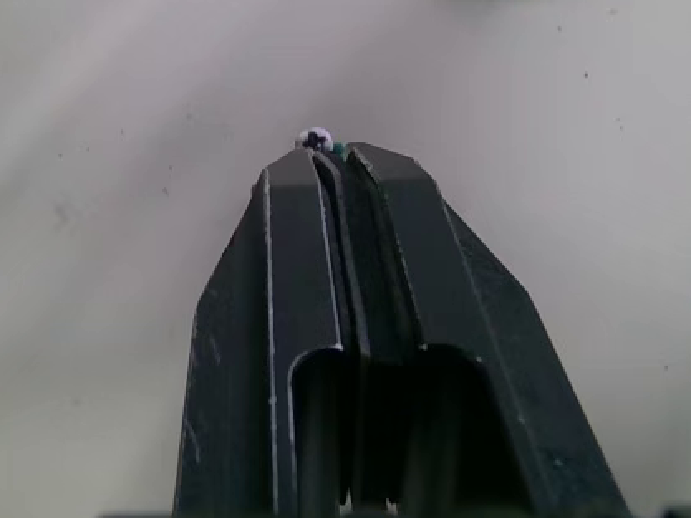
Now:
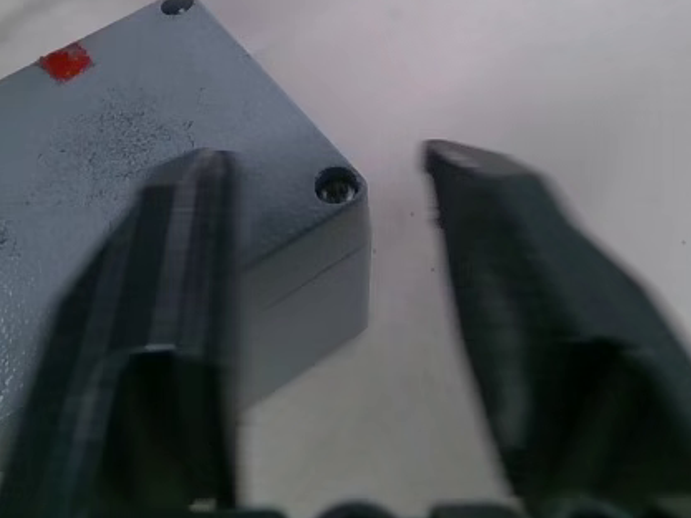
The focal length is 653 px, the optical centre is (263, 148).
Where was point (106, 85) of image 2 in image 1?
out of view
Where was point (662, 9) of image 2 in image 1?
out of view
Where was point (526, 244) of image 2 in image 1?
on the gripper
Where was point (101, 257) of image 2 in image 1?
on the gripper
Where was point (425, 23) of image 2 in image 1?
out of view
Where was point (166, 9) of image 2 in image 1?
out of view
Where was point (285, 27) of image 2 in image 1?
out of view
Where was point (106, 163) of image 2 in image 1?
out of view
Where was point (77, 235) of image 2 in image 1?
out of view
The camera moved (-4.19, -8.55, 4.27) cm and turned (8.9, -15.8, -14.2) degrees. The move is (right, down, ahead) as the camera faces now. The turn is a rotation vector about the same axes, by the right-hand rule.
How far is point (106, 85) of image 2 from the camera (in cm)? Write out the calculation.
Same point in image 1: out of view, so can't triangulate
Estimated depth: about 13.0 cm
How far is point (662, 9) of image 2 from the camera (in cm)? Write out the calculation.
Same point in image 1: out of view, so can't triangulate
Estimated depth: about 18.8 cm
